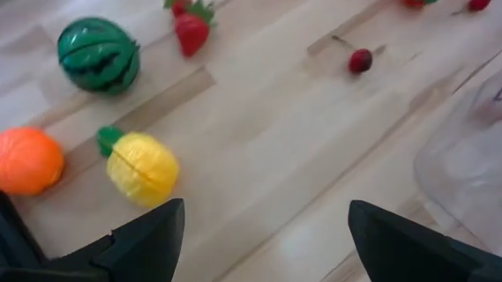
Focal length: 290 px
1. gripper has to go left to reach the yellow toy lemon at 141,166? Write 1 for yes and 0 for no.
1
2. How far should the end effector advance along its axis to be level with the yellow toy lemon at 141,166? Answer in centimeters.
10.0 cm.
